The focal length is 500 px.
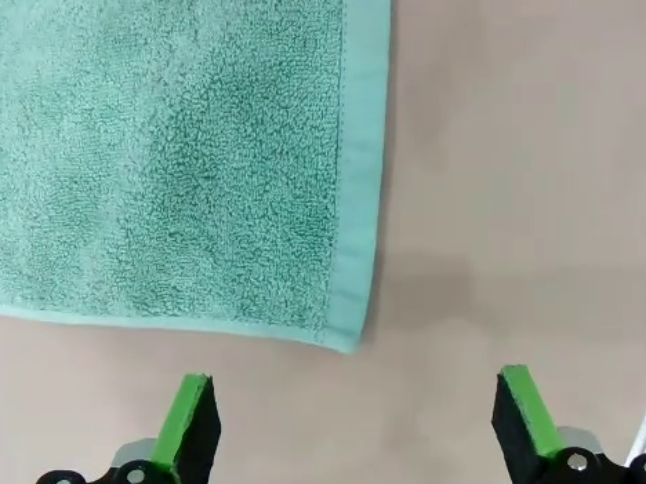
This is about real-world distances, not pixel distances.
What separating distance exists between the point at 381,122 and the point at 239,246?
77mm

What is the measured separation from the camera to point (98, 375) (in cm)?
24.2

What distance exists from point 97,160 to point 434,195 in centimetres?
14.5

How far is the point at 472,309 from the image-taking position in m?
0.200

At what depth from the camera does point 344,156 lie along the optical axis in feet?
0.619

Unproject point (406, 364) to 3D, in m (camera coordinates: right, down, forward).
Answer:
(0.036, 0.054, 0.213)

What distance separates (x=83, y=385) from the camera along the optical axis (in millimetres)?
246

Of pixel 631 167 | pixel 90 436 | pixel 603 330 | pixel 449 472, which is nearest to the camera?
pixel 631 167

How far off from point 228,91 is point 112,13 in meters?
0.065

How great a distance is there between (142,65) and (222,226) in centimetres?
7.6

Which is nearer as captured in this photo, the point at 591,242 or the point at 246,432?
the point at 591,242

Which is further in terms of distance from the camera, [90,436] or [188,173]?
[90,436]

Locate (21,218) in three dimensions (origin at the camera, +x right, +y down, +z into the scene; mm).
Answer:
(-152, -12, 220)

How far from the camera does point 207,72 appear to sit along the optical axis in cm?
18.5

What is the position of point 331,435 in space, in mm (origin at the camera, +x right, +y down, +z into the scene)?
(3, 93, 230)

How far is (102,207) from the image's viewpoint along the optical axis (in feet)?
0.692

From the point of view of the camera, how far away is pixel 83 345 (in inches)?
9.34

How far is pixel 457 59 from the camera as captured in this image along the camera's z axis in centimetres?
17.2

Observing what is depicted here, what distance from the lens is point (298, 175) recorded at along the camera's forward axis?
0.194 meters

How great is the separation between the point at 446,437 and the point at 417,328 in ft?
0.204

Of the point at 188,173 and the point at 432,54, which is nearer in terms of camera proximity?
the point at 432,54

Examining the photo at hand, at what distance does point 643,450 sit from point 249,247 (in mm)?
410

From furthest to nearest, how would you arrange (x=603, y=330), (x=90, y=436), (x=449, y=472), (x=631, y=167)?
(x=90, y=436) → (x=449, y=472) → (x=603, y=330) → (x=631, y=167)
